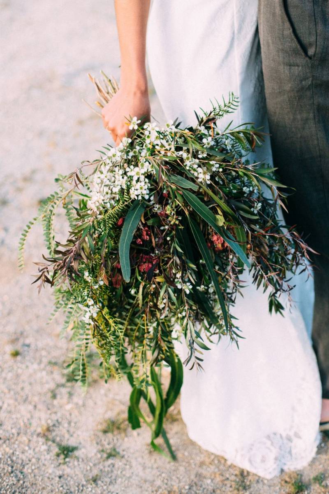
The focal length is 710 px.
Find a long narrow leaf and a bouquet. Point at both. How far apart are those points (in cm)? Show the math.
Long narrow leaf: at (209, 266), depth ≈ 107.0 cm
Bouquet: at (165, 249), depth ≈ 109.5 cm
Difference in the image plane ≈ 7.2 cm
Depth difference = 109.5 - 107.0 = 2.5 cm
Total distance = sqrt(difference in the image plane^2 + depth difference^2) = sqrt(7.2^2 + 2.5^2) = 7.6 cm
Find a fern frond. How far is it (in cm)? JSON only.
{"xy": [50, 220], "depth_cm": 118.6}
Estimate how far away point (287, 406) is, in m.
1.419
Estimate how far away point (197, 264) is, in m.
1.141
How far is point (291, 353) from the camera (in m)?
1.403
